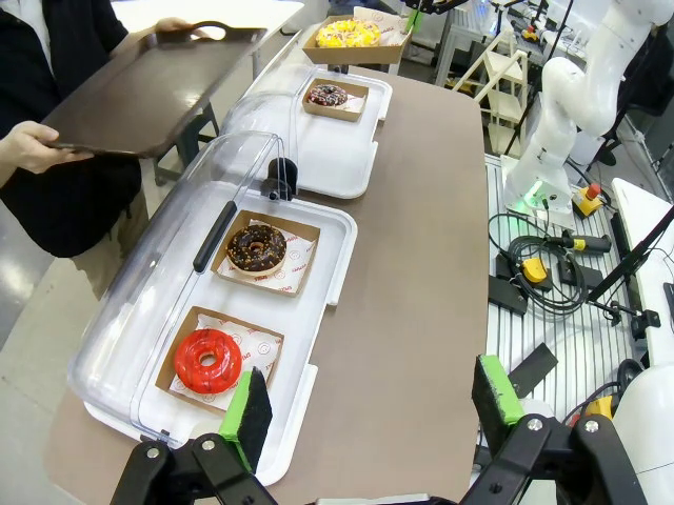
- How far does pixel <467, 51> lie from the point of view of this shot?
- 2636mm
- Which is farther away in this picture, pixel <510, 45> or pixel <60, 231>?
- pixel <510, 45>
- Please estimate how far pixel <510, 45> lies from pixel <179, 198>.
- 2104mm
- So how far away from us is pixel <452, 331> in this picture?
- 575mm
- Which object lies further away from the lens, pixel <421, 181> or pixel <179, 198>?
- pixel <421, 181>
